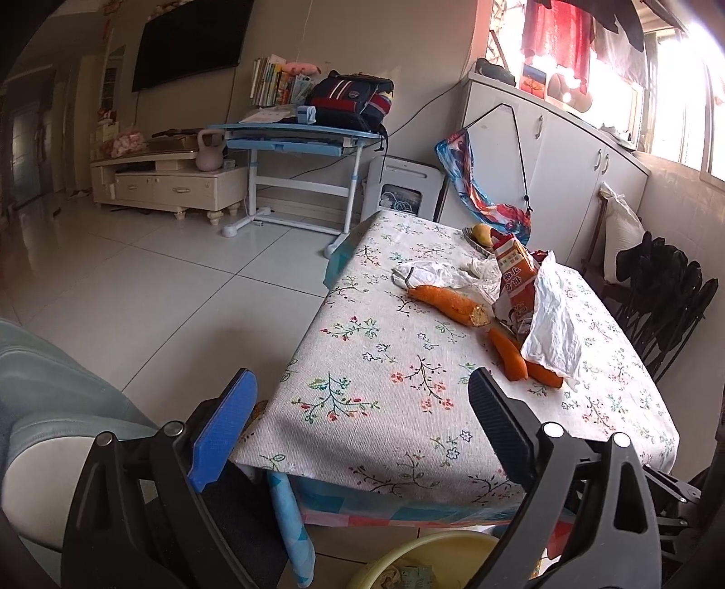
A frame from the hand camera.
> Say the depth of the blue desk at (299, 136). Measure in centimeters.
Approximately 104 cm
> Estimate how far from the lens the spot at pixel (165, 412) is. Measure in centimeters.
Approximately 51 cm
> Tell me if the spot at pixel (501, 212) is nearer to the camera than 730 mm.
Nope
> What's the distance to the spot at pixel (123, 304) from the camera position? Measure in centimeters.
Approximately 77 cm
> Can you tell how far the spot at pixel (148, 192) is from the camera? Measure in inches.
Approximately 53 in
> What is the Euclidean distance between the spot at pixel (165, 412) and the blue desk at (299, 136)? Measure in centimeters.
Approximately 112 cm
